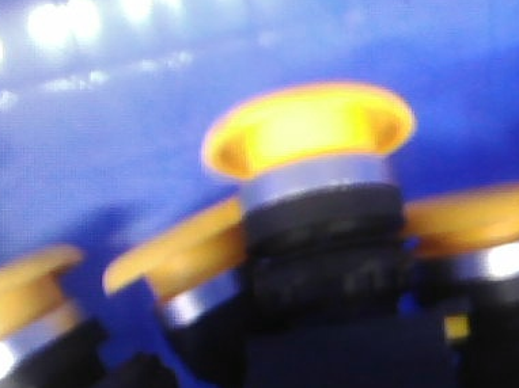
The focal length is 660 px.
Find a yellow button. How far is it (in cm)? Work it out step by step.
Position in the image: (292, 125)
Edge pixels: (203, 144), (409, 109)
Apparent size = sqrt((409 - 203)^2 + (144 - 109)^2) = 209 px
Actual size: about 3.6 cm
Distance = focal length * actual size / apparent size = 660 * 3.6 / 209 = 11.4 cm
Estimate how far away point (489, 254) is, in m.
0.125
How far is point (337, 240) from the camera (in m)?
0.109
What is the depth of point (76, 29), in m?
0.159
